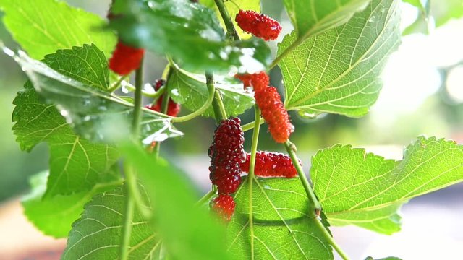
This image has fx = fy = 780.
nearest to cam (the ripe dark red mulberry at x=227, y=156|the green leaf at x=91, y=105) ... the green leaf
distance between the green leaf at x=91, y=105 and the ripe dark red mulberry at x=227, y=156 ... 6.9 cm
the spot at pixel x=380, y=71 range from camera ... 33.1 cm
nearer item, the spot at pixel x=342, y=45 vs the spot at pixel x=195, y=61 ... the spot at pixel x=195, y=61
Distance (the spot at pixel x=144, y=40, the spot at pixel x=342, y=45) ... 13.3 cm
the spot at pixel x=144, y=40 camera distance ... 20.3 cm
